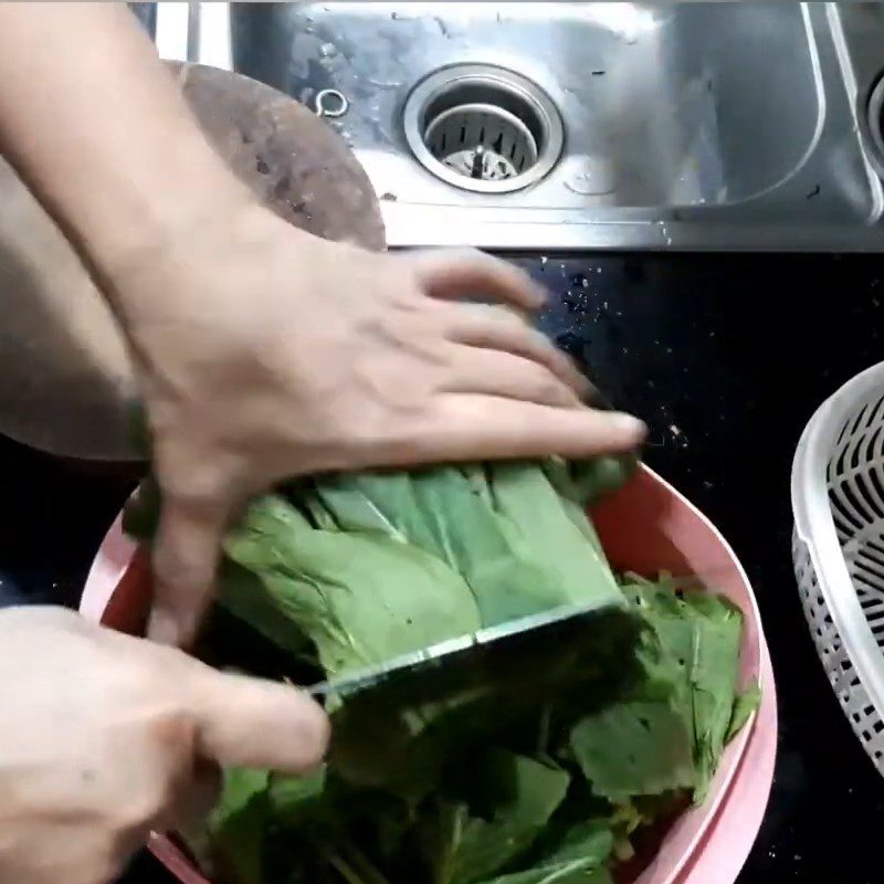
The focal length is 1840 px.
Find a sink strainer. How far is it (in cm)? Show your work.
Position in the image: (483, 128)
Endpoints: (406, 109), (561, 147)
Size in pixels = √((561 − 406)² + (147 − 109)²) = 160 px
Physical size ≈ 11.3 cm
Distance = focal length × physical size / size in pixels = 1840 × 11.3 / 160 = 129.9 cm
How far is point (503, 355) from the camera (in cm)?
86.1
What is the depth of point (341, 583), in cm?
80.8
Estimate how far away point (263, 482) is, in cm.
83.4
